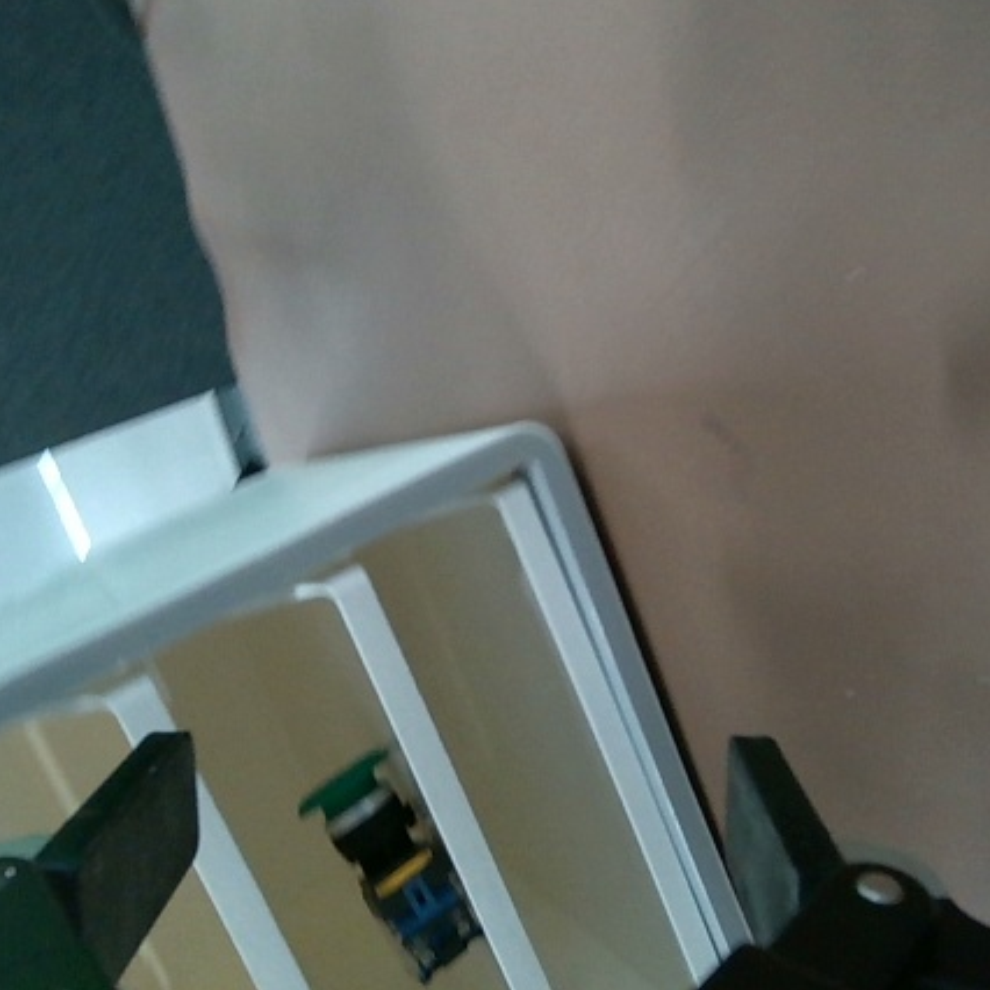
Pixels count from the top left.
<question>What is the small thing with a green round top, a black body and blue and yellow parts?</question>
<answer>It looks like a push-button switch.</answer>
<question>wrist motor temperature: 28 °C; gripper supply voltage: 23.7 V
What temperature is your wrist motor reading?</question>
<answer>28 °C</answer>
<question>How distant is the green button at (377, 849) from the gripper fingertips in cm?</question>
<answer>19</answer>
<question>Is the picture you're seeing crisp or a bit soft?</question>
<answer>A bit soft and grainy.</answer>
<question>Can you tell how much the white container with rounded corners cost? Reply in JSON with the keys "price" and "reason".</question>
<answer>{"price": null, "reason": "The photo doesn't show what the container cost."}</answer>
